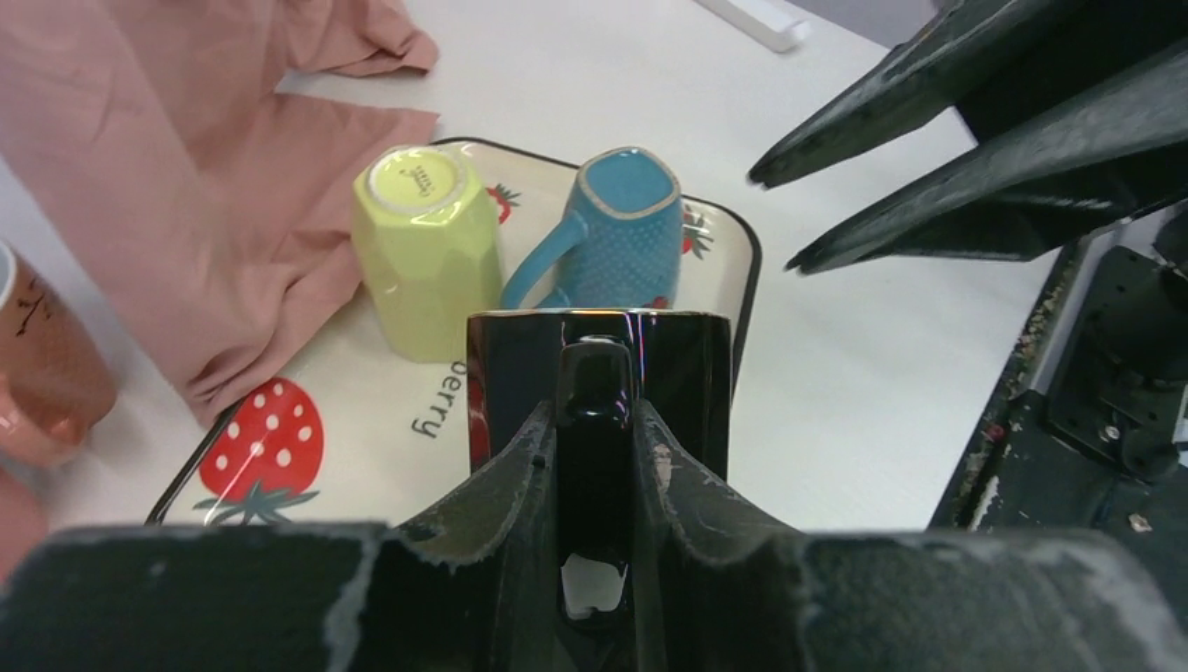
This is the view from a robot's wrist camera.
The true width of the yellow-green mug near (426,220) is 70 mm.
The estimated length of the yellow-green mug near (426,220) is 123 mm.
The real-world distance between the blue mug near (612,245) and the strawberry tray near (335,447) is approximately 190 mm.
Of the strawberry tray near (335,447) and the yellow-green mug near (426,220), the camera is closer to the yellow-green mug.
